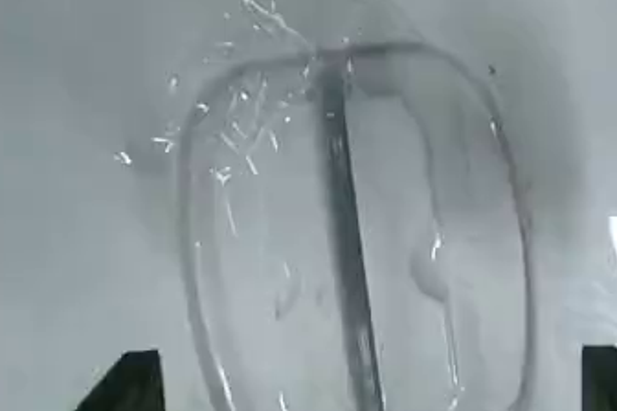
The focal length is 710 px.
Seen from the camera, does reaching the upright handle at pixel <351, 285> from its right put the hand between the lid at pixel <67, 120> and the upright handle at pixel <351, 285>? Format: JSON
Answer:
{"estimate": "no"}
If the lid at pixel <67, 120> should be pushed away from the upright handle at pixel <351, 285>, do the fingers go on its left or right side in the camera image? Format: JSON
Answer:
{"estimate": "right"}
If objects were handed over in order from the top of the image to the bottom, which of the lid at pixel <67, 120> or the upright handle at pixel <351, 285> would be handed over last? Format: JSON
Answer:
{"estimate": "the upright handle"}
